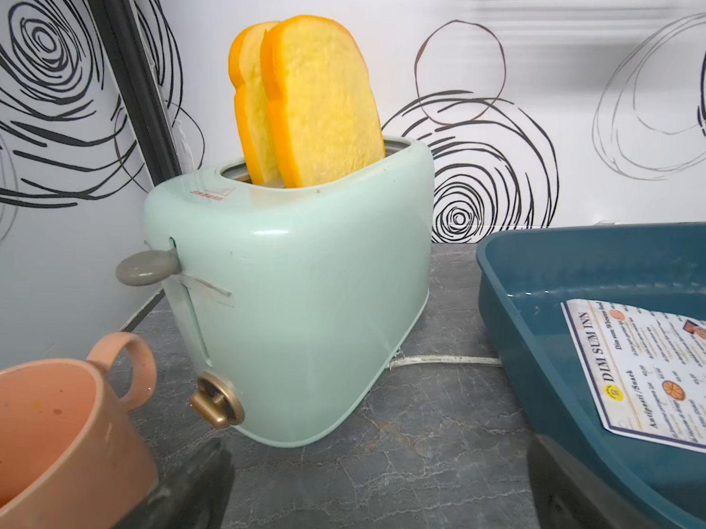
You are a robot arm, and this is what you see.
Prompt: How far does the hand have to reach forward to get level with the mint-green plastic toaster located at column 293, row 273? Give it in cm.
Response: 7.6 centimeters.

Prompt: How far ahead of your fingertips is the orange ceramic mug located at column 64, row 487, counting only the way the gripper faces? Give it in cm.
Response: 1.5 centimeters.

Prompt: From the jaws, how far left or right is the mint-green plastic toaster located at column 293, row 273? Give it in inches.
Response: 1.6 inches to the left.

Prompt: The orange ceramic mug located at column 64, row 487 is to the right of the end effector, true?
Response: Nope.

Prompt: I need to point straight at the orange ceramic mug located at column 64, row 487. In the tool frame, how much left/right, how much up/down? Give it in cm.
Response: 12.8 centimeters to the left / 4.6 centimeters down.

